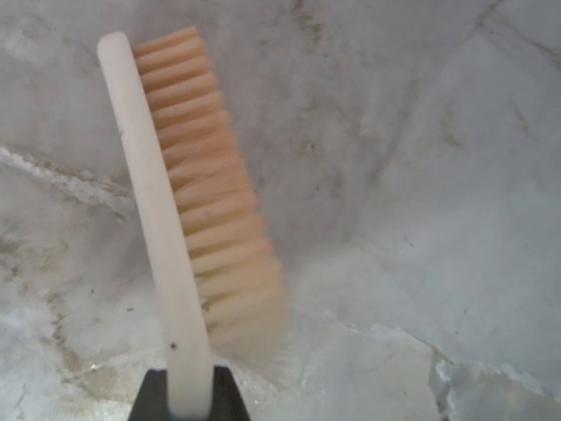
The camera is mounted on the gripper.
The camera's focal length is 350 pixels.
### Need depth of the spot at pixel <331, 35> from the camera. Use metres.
It's 0.129 meters away.

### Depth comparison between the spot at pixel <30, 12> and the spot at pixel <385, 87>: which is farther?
The spot at pixel <385, 87>, it's more distant.

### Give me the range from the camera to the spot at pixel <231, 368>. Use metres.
0.135 meters or so.

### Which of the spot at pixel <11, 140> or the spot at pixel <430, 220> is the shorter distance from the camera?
The spot at pixel <11, 140> is nearer the lens.

